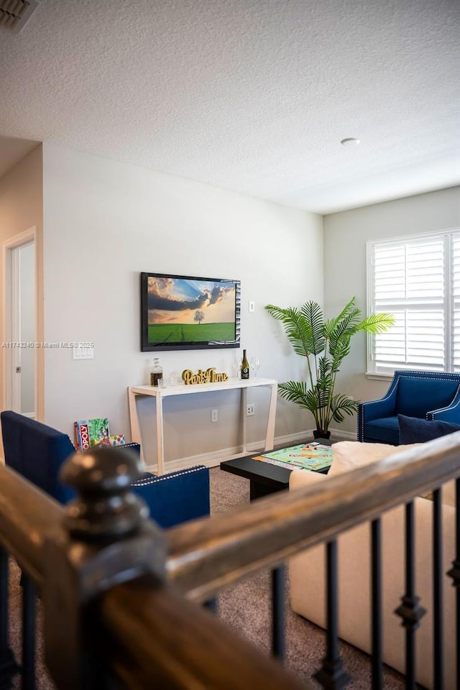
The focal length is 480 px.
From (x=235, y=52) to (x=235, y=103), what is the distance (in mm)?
561

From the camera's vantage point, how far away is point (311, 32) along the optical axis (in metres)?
2.34

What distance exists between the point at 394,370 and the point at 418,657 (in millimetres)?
4032

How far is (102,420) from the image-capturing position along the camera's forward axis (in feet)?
13.2

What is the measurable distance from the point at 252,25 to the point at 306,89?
685 millimetres

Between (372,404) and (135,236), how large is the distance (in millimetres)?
2725

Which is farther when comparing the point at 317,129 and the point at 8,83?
the point at 317,129

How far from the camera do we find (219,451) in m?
4.93

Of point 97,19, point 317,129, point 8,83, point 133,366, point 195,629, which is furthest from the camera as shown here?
point 133,366

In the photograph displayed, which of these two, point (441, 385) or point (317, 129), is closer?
point (317, 129)

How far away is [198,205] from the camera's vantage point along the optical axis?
475 cm

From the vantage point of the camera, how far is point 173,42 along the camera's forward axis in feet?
7.85

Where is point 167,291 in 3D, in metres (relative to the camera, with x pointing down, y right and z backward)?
(-0.50, -0.59, -4.46)

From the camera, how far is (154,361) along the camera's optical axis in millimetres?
4367

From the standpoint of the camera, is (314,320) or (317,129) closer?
(317,129)

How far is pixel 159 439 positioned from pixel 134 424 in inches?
14.4

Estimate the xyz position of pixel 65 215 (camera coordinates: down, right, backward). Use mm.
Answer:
(-1042, -1319, -3846)

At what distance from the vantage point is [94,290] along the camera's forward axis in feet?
13.1

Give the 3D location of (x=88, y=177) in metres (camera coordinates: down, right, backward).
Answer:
(-1.38, -1.18, -3.96)

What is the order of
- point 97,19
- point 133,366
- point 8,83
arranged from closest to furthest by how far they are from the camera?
point 97,19
point 8,83
point 133,366

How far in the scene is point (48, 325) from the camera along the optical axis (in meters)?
3.73

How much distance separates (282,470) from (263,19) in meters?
2.48

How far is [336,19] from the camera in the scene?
2.24m
